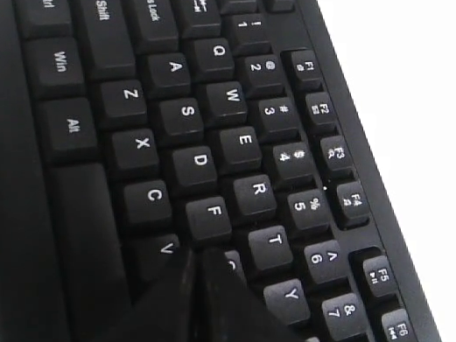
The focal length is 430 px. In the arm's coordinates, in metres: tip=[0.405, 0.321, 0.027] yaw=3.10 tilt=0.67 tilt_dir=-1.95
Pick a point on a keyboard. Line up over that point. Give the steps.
Keyboard: at (154, 122)
Spot straight below the gripper: (180, 301)
Error right in the image ≈ -0.011 m
Error up in the image ≈ 0.063 m
Image right, in the arm's axes = (cos(yaw), sin(yaw)) = (cos(3.10), sin(3.10)) = (-0.999, 0.042)
Image up, in the arm's axes = (-sin(yaw), cos(yaw)) = (-0.042, -0.999)
Move = error right * image right + error up * image up = -0.011 * (-0.999, 0.042) + 0.063 * (-0.042, -0.999) = (0.008, -0.063) m
Goal = tip + move = (0.405, 0.321) + (0.008, -0.063) = (0.413, 0.258) m
Distance to move = sqrt(0.008^2 + (-0.063)^2) = 0.064 m
Lined up already (within 0.02 m)? 0.064 >= 0.02, so no
